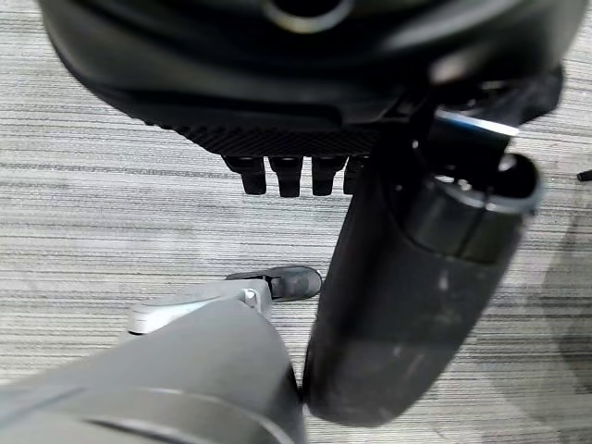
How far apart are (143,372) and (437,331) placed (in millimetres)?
83

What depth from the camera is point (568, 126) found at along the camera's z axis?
2.046ft

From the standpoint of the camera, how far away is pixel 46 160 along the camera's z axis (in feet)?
1.806

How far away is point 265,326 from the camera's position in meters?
0.161

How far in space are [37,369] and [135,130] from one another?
1.654ft

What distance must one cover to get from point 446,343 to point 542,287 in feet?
2.373

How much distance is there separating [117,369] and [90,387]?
0.011 m

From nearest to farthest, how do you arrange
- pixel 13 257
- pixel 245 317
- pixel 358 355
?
1. pixel 358 355
2. pixel 245 317
3. pixel 13 257

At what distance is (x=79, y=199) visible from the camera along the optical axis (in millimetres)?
551

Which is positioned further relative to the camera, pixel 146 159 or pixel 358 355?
pixel 146 159

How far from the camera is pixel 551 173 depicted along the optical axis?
617 millimetres

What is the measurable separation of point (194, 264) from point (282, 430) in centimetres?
53.0

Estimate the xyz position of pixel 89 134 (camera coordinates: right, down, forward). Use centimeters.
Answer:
(-43.9, -19.6, 55.7)

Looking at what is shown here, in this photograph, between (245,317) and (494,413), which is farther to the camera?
(494,413)

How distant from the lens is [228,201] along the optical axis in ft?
1.872

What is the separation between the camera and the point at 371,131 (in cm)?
6.6

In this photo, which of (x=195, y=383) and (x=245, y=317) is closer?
(x=195, y=383)

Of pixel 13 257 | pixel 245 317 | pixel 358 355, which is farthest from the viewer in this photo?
pixel 13 257

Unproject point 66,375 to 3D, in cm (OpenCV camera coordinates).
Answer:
(-7.0, 4.0, 8.0)

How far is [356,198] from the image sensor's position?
0.206 ft

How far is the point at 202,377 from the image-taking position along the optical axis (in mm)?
86

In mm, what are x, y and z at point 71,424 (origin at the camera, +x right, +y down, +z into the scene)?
(-53, 42, 61)

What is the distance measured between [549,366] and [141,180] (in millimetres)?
937
